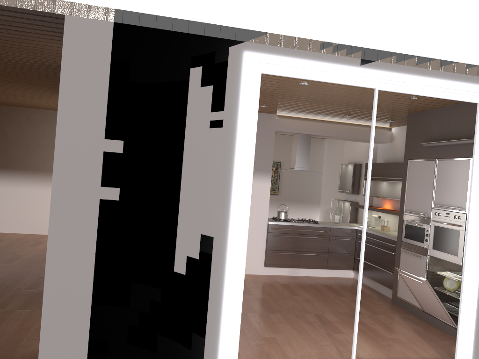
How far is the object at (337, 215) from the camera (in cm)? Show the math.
Opposite edges: (337, 205), (336, 223)
True span: about 32.2 cm
Span in the image = sqrt((337 - 336)^2 + (223 - 205)^2) = 18 px
Focal length: about 410 px
Depth = focal length * true span / span in the image = 410 * 32.2 / 18 = 733.4 cm
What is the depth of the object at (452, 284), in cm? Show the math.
Opposite edges: (443, 281), (459, 286)
True span: about 21.7 cm
Span in the image = sqrt((459 - 443)^2 + (286 - 281)^2) = 17 px
Depth = focal length * true span / span in the image = 410 * 21.7 / 17 = 523.4 cm
